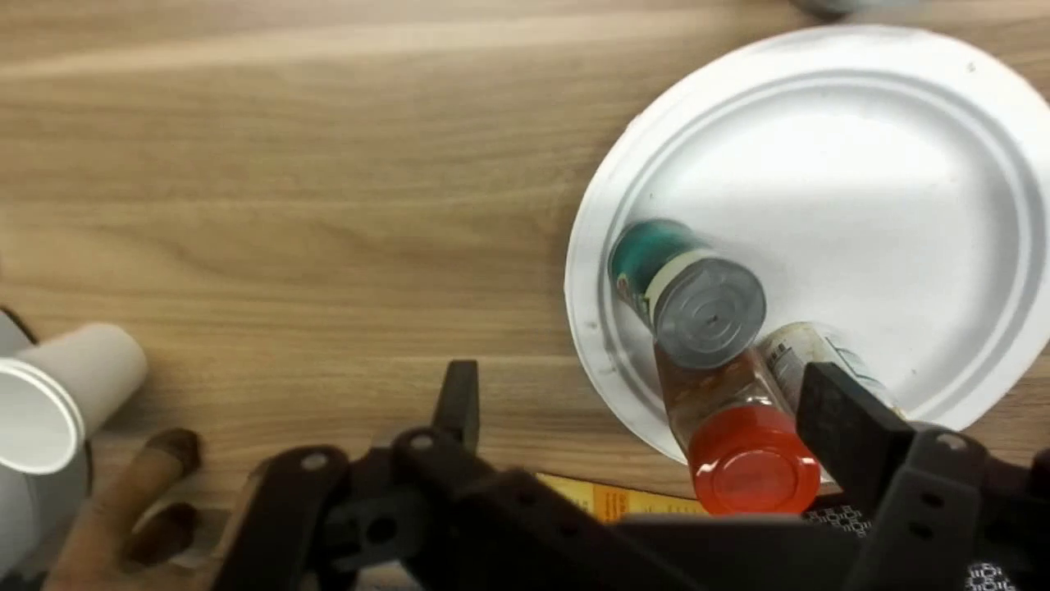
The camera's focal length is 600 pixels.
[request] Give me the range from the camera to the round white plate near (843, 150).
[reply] about 0.266 m
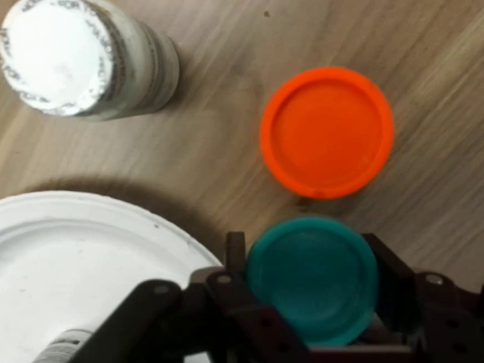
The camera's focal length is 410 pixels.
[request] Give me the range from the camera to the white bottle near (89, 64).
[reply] about 0.132 m
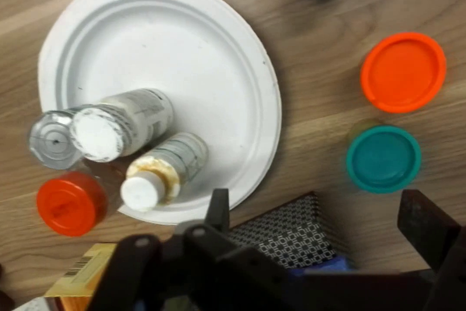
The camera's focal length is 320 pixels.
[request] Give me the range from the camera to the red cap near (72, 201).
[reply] about 0.216 m
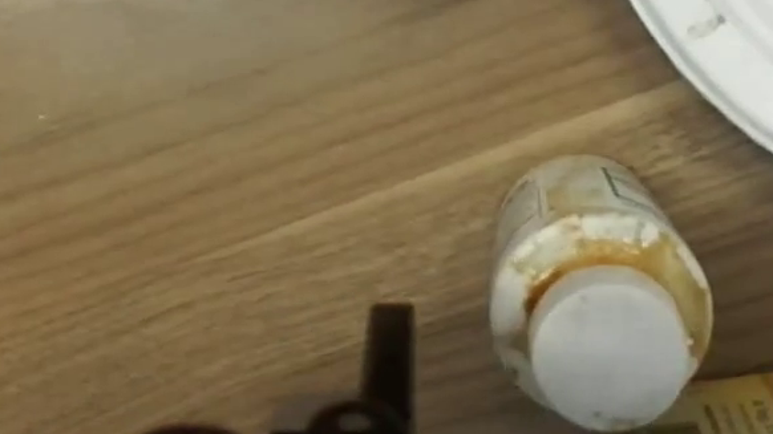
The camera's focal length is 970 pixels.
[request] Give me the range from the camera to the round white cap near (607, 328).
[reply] about 0.159 m
